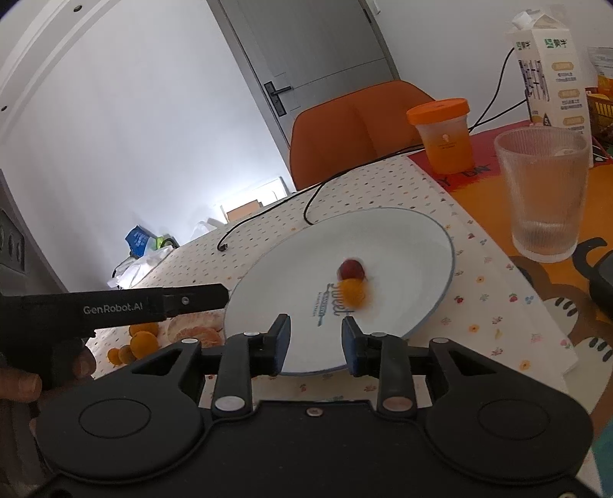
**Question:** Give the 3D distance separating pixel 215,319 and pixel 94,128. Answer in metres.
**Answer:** Measured in 3D, the distance from pixel 215,319 to pixel 94,128 is 2.209m.

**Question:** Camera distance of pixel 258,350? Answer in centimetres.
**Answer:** In this image, the depth of pixel 258,350 is roughly 9.4cm.

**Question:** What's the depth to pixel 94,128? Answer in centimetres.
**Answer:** In camera coordinates, pixel 94,128 has a depth of 151.9cm.

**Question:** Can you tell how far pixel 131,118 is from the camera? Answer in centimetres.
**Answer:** Pixel 131,118 has a depth from the camera of 153.8cm.

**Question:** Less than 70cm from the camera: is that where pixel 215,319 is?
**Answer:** Yes

